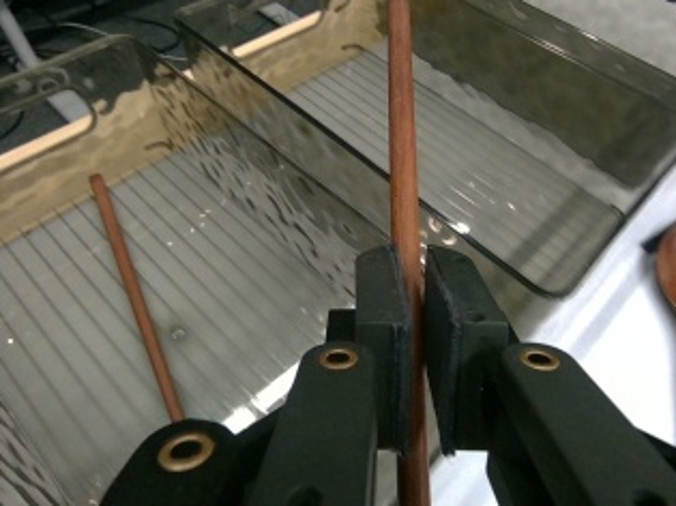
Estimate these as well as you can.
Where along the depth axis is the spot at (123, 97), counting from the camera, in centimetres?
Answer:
28.0 centimetres
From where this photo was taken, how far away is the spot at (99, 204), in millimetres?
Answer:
281 millimetres
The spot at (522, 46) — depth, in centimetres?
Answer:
28.5 centimetres
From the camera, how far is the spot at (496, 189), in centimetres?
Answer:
30.0 centimetres
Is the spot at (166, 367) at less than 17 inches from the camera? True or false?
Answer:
true
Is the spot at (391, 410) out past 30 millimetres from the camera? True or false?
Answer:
true
